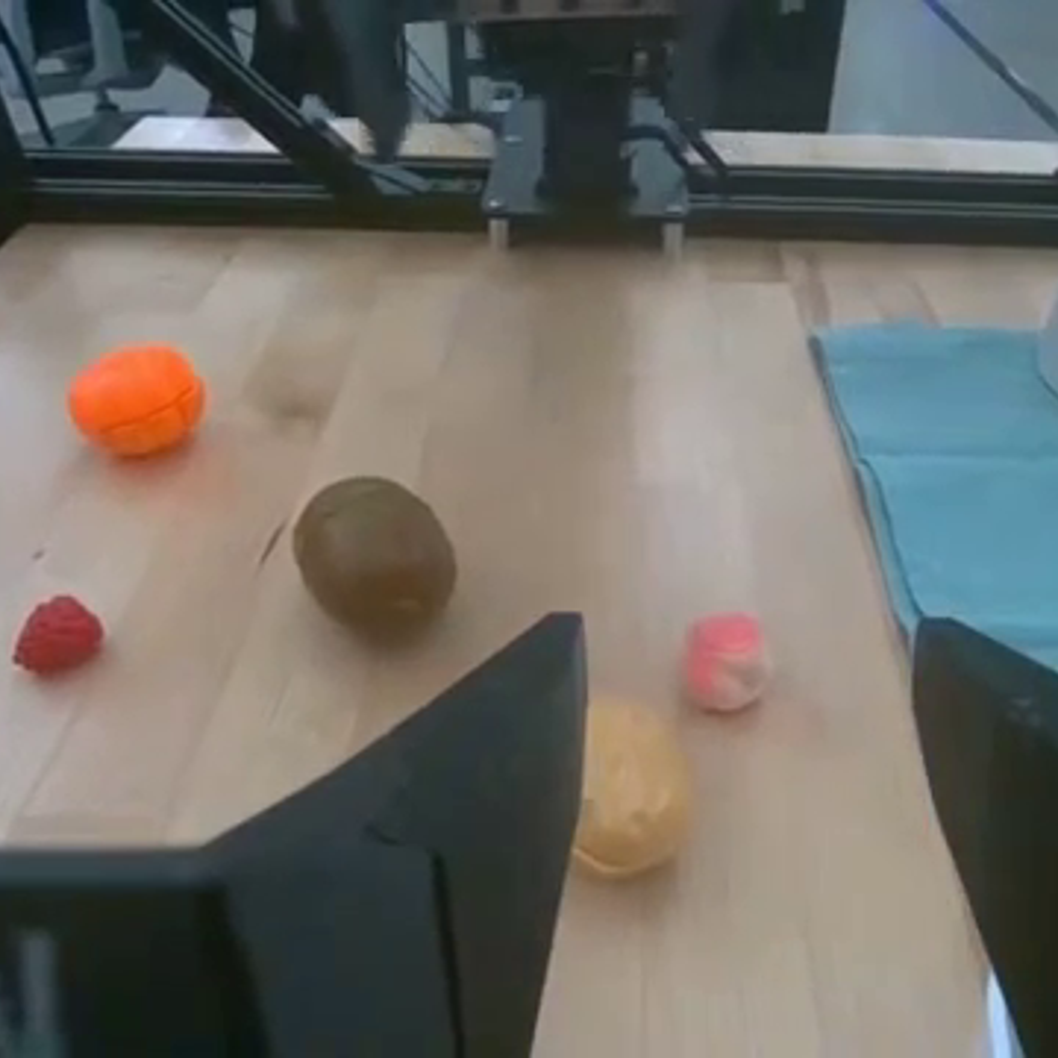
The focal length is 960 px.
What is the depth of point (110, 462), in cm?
41.7
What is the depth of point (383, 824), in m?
0.063
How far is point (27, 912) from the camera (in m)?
0.037
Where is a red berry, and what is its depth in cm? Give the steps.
Position in the image: (60, 642)
Opposite edges: (42, 675), (78, 602)
Span in the image = √((78 − 42)² + (675 − 602)²) = 81 px
True span ≈ 2.7 cm
Depth = focal length × true span / span in the image = 960 × 2.7 / 81 = 32.0 cm
